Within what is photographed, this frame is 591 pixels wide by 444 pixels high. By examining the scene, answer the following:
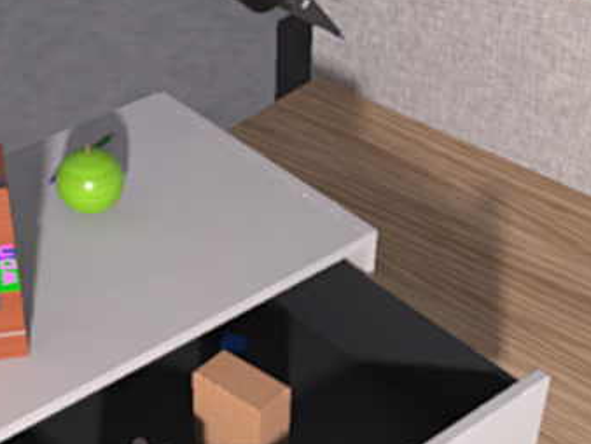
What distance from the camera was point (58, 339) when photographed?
1.020m

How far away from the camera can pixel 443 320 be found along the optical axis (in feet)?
4.879

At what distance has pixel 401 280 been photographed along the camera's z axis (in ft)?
5.068

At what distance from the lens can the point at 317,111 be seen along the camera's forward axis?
6.083ft

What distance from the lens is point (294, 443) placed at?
111.7cm

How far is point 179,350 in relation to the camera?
1208 millimetres

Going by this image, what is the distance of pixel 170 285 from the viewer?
1.080m

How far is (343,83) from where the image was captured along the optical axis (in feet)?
6.240

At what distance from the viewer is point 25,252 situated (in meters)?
1.110
